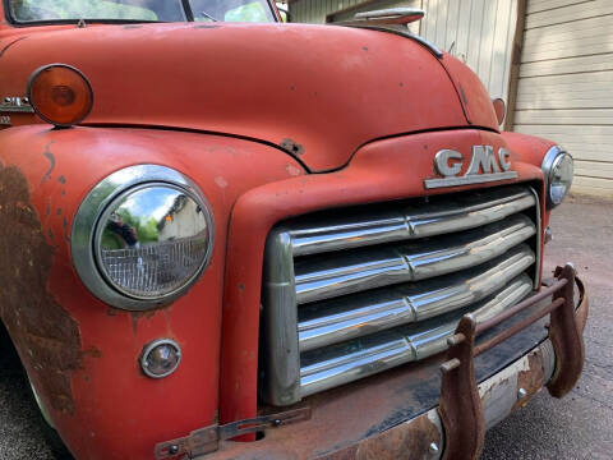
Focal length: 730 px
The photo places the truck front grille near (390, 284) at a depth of 5.7 feet.
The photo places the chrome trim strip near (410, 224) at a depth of 5.7 feet.
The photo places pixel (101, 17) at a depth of 7.8 feet.
